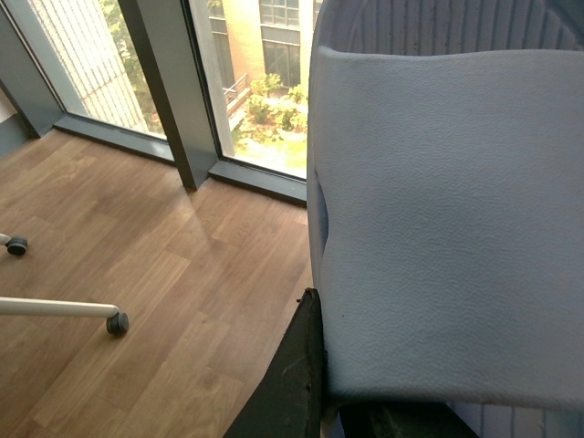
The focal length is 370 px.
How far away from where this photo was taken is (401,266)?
6.6cm

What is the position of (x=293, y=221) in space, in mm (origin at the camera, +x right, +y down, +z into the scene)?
(5, -7, 1094)

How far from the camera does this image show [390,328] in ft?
0.210

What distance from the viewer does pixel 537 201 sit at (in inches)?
2.55

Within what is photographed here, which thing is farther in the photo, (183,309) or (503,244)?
(183,309)

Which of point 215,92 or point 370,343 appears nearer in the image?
point 370,343

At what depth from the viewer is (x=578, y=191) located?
0.213 ft

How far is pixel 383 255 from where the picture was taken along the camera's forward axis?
0.068 metres

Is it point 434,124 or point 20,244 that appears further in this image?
point 20,244

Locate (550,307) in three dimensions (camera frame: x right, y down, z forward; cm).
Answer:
(4.3, 1.4, 6.1)

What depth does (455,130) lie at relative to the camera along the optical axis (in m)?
0.071

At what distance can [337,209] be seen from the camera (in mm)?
77

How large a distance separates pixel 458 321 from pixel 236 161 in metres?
1.204

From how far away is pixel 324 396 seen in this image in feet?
0.217

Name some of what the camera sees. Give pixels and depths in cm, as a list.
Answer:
- castor (115, 321): 86.4 cm

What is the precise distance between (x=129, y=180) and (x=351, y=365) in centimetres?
134.3

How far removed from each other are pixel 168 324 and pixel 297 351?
91.3 centimetres

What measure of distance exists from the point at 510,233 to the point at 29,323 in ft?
3.774
